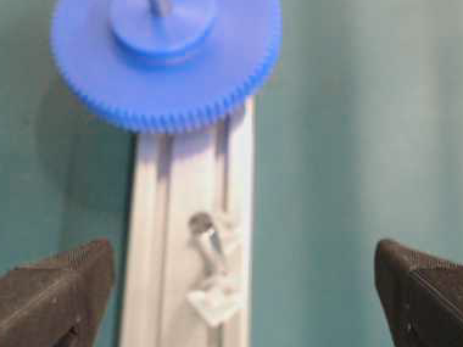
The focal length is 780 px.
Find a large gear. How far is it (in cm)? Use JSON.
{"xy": [151, 67], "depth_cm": 40.5}
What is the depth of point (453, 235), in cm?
41.6
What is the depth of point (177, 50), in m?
0.40
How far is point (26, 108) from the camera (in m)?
0.46
